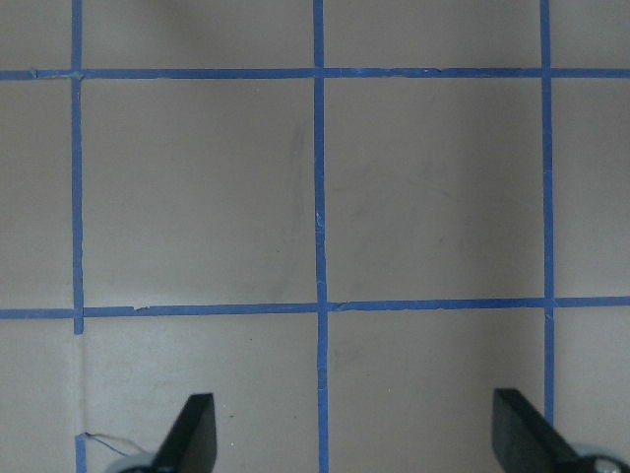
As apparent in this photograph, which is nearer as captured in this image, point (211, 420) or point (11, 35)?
point (211, 420)

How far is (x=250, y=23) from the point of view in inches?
18.19

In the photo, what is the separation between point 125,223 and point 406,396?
33.7 centimetres

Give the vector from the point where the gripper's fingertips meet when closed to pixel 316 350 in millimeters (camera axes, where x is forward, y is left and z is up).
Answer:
(311, 12, -59)

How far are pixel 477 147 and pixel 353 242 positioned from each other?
162 millimetres

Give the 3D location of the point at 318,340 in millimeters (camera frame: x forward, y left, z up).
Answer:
(471, -1, -107)

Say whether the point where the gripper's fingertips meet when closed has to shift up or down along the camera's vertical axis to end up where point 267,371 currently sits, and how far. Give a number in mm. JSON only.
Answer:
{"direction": "down", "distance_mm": 81}

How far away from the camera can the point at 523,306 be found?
1.571 ft

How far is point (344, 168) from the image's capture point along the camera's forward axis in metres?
0.469

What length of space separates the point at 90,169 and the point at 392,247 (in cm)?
31.5

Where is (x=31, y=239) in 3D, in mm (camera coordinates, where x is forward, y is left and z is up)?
(458, 286, -3)

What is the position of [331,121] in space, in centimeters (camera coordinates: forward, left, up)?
(46.7, -1.4, 11.7)

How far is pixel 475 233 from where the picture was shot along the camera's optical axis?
18.71 inches

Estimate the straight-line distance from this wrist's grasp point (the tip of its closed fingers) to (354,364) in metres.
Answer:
0.323

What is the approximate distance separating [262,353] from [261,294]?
61mm

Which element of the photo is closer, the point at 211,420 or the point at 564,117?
the point at 211,420

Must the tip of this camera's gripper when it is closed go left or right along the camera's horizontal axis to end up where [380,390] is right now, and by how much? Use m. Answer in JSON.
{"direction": "right", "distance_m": 0.054}

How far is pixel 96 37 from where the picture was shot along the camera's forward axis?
1.498 ft

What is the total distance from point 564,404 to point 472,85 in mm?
349

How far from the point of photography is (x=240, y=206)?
18.32 inches

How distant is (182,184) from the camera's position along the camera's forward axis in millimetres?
463

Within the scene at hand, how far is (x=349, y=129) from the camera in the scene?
1.536 ft

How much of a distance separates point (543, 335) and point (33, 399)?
20.81 inches

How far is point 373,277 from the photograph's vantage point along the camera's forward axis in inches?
18.59
